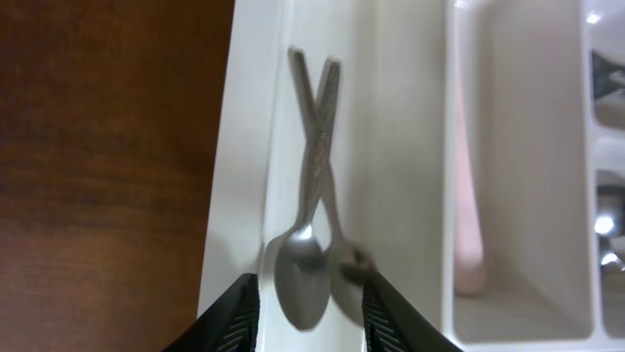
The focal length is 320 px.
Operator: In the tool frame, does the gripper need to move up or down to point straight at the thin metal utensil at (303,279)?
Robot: down
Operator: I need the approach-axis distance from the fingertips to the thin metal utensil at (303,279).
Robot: 3.9 centimeters
